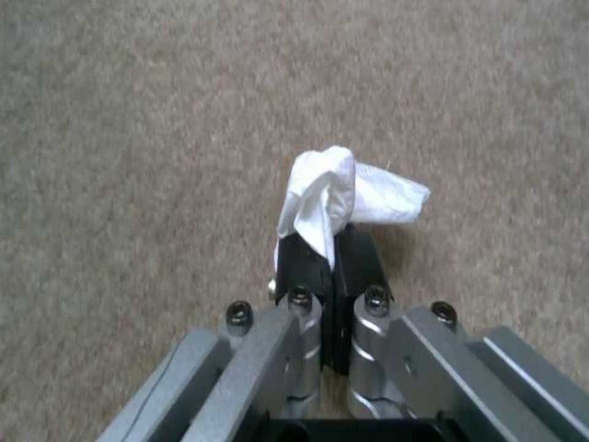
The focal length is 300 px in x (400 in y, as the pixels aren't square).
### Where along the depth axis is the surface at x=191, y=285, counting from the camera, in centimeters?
12.6 centimeters

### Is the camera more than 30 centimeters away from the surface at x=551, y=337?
nope

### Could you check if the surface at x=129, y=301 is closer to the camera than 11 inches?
yep

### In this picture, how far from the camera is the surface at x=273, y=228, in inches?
5.3 inches

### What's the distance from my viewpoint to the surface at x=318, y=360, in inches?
3.7 inches

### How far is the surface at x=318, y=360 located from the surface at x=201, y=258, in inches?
2.5 inches

